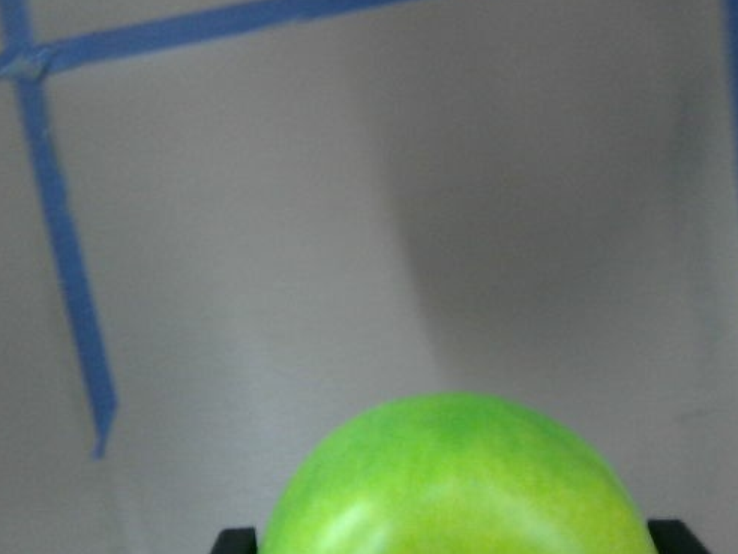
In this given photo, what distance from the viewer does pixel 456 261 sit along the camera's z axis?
0.817 ft

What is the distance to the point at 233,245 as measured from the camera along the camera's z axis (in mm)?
248

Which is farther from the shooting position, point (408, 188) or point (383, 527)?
point (408, 188)

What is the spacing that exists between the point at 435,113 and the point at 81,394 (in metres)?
0.16

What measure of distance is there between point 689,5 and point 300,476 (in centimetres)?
20.4

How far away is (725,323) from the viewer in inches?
9.90

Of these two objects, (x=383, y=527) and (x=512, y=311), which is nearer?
(x=383, y=527)

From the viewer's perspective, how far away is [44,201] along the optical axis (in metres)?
0.25

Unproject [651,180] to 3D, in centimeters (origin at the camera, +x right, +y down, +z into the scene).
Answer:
(10.0, -3.4, 24.5)

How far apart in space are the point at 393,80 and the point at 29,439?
7.23 inches

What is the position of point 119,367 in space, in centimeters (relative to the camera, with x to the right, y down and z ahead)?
(-9.0, 3.2, 25.4)

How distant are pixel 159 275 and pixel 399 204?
0.290 ft

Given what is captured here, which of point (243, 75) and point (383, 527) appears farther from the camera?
point (243, 75)

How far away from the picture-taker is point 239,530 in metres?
0.14

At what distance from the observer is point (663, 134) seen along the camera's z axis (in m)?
0.24

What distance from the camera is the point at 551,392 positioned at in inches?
10.03

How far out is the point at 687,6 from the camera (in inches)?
9.35

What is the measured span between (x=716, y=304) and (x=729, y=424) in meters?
0.05

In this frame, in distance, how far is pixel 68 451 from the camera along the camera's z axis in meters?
0.26

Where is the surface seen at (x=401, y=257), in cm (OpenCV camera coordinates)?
(1.2, -0.7, 24.9)

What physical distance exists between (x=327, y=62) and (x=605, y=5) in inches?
3.81
